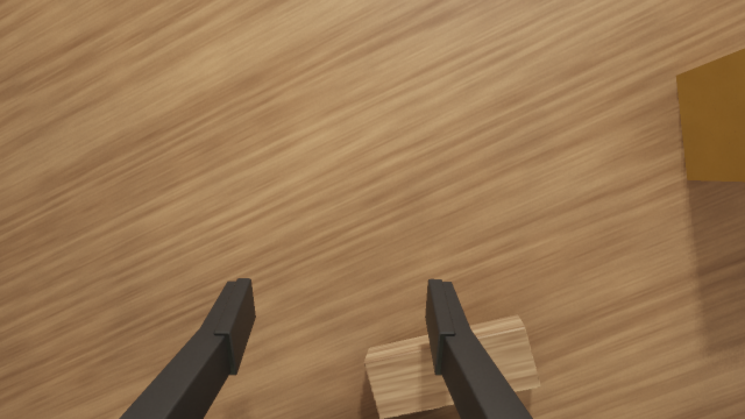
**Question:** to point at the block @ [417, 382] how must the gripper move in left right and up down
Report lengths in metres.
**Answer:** Adjust 0.031 m to the right and 0.038 m down.

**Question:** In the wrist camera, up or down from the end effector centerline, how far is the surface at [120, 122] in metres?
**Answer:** You need 0.050 m up.

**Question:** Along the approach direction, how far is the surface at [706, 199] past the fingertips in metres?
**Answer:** Something like 0.023 m.

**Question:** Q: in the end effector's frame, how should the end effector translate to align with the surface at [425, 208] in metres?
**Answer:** Roughly 0.036 m to the right and 0.021 m up.

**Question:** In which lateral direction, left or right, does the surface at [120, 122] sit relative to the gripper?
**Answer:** For the surface at [120, 122], it's left.

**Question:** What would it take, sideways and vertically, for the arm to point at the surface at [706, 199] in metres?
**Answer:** Slide 0.147 m to the right and 0.031 m up.

